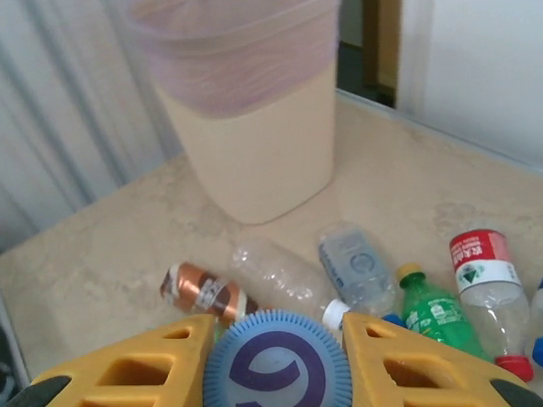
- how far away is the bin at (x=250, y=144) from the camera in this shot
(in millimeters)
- 492 mm
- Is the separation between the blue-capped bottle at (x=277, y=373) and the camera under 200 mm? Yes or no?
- yes
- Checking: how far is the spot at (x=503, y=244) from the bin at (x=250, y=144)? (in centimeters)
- 31.6 cm
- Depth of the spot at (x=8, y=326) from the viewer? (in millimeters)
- 542 mm
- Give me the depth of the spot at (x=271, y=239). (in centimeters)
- 58.4 cm
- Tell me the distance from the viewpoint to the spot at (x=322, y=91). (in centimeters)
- 49.8 cm
